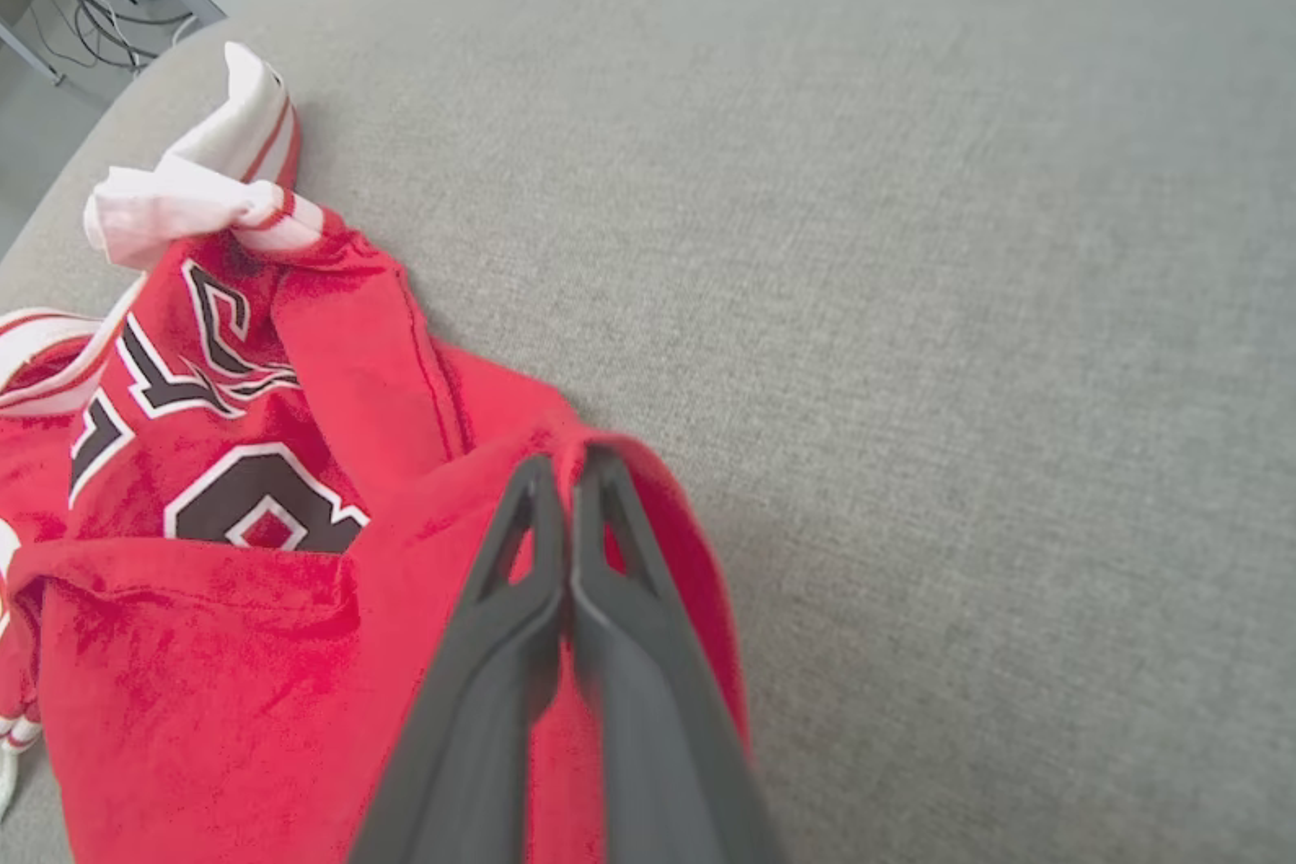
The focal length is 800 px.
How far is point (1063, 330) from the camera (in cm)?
15.1
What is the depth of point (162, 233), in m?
0.24
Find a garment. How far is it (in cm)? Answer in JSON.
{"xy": [191, 548], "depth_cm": 18.9}
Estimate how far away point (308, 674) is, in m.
0.18
